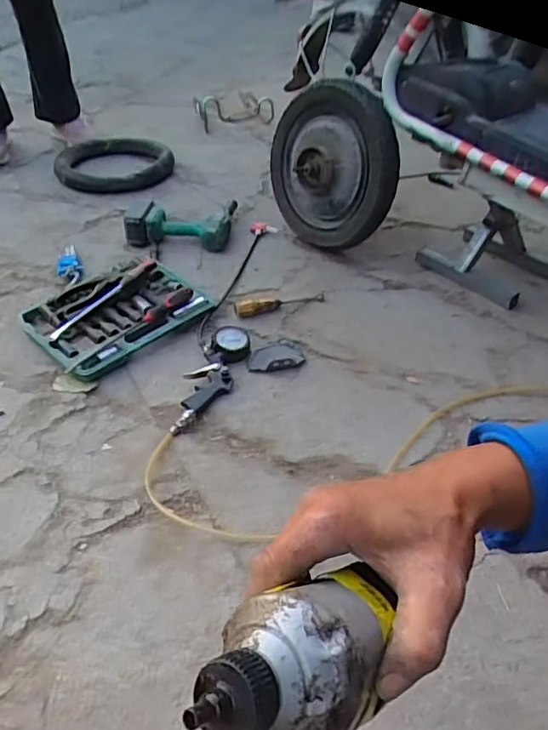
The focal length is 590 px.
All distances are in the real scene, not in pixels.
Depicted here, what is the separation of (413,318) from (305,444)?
1.314 feet

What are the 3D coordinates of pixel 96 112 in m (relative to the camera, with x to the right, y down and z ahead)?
(-0.625, -0.888, 2.060)

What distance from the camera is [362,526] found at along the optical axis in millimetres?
292

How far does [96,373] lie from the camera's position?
1054 mm

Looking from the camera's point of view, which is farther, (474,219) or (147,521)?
(474,219)

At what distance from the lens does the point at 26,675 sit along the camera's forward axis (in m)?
0.67

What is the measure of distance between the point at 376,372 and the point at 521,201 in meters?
0.42

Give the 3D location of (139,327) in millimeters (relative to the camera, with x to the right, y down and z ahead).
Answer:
(-259, -73, 1124)

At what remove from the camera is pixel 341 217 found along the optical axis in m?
1.32

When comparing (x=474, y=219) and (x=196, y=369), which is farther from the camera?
(x=474, y=219)

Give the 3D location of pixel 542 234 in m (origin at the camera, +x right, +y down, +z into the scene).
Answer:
(0.684, -0.333, 1.491)

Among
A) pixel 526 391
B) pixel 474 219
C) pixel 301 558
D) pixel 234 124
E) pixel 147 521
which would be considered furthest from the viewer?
pixel 234 124

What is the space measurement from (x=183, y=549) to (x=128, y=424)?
10.33 inches

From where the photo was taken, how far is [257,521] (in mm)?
831

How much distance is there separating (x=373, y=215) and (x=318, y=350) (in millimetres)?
350

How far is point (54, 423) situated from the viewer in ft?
3.23

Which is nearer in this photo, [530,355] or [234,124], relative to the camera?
[530,355]

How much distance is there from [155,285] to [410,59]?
0.71m

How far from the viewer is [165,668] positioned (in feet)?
2.21

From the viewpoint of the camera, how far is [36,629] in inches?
28.07

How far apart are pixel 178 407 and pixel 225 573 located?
329 mm

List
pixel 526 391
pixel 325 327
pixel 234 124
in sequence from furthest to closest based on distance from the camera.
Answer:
pixel 234 124, pixel 325 327, pixel 526 391

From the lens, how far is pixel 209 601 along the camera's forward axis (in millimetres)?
735
